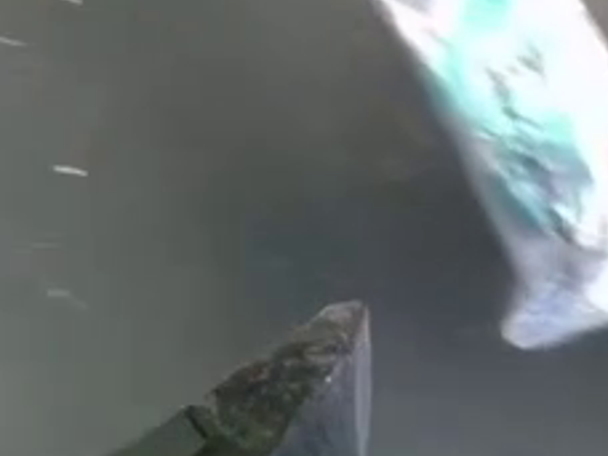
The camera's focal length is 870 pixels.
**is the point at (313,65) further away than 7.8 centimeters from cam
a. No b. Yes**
b

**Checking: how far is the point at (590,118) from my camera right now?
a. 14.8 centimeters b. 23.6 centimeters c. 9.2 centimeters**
a

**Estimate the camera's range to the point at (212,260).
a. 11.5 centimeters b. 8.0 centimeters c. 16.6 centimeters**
c

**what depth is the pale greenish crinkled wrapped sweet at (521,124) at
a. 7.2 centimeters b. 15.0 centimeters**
b

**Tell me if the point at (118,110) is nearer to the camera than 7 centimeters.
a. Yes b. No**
b

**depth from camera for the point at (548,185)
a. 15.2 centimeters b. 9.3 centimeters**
a

